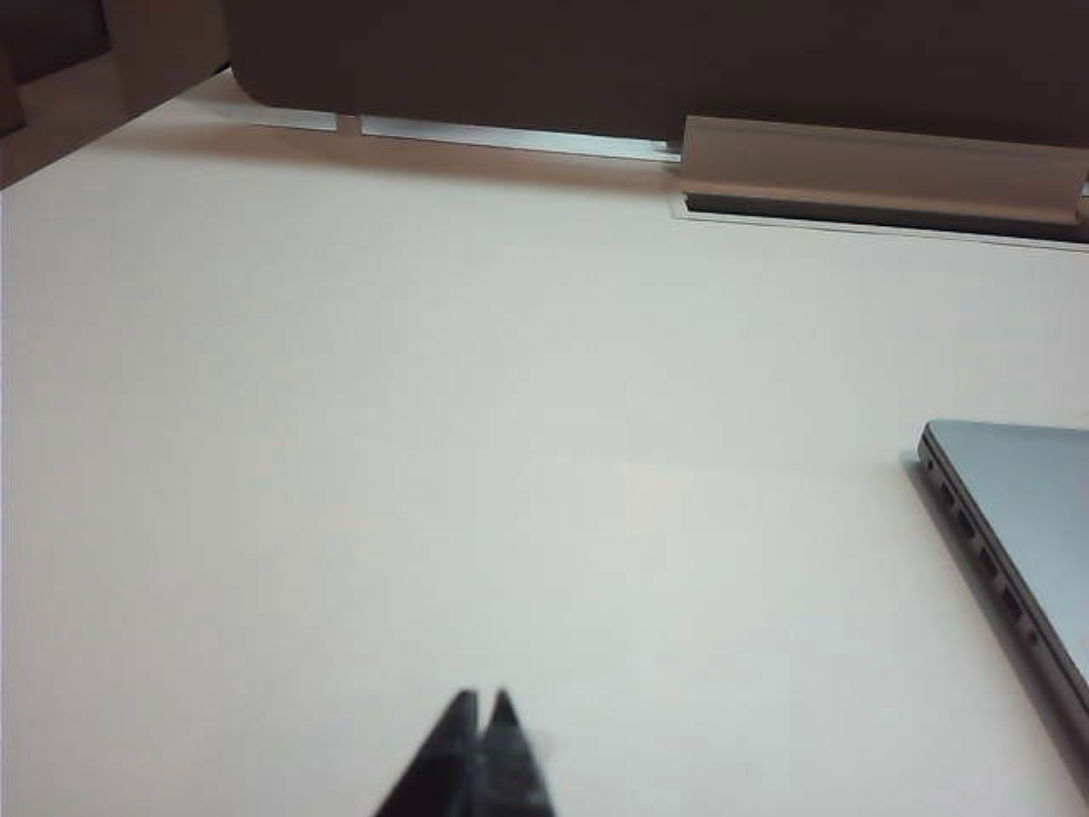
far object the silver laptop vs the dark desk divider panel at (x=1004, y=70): the dark desk divider panel
